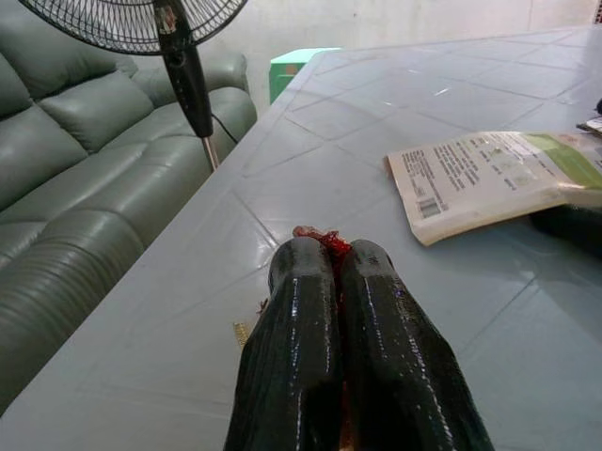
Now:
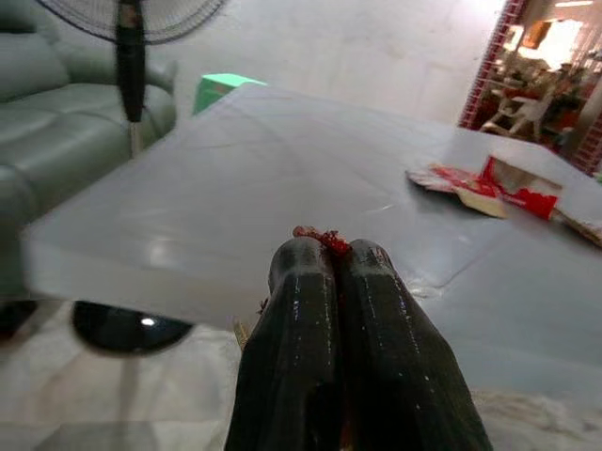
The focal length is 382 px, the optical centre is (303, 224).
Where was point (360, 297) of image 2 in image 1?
on the gripper
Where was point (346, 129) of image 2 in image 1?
[462, 74]
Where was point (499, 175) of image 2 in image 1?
out of view
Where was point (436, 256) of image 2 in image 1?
out of view
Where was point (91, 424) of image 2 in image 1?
out of view
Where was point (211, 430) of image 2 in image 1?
out of view
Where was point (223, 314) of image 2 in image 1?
out of view
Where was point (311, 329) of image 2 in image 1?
on the gripper
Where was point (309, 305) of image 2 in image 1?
on the gripper
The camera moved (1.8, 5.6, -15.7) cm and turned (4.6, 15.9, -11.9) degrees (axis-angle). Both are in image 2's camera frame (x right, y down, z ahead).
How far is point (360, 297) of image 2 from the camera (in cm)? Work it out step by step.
Same point in image 1: it moves with the camera, so can't triangulate
Depth by eye ≈ 7.0 cm
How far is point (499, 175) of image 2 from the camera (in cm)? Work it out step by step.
Same point in image 1: out of view, so can't triangulate
Depth by eye ≈ 53.4 cm
